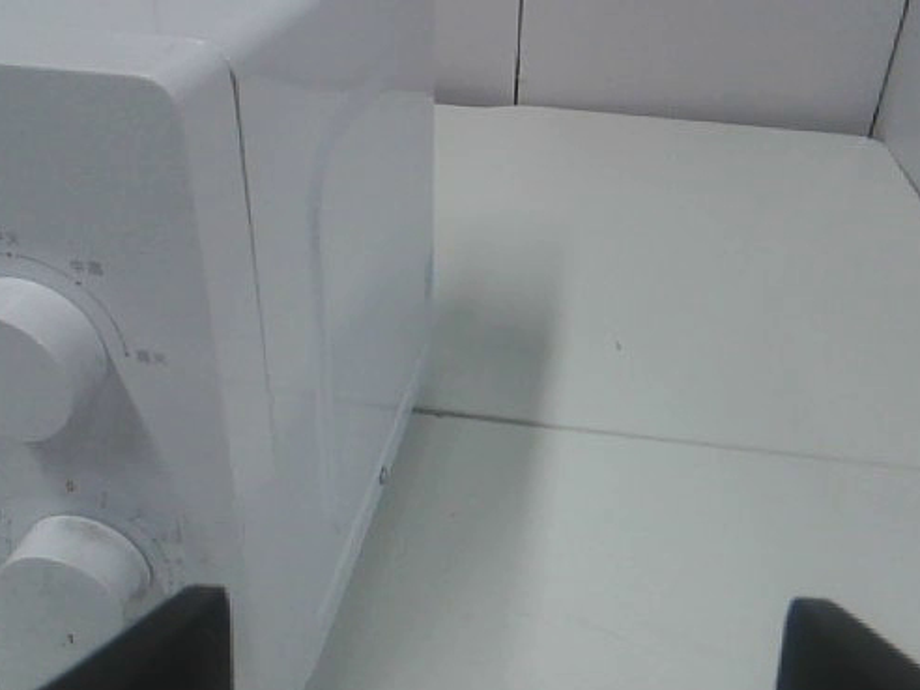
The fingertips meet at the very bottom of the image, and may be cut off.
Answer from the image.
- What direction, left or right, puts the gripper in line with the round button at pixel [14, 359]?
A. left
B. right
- A.
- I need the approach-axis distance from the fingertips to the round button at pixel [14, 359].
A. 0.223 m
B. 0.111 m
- B.
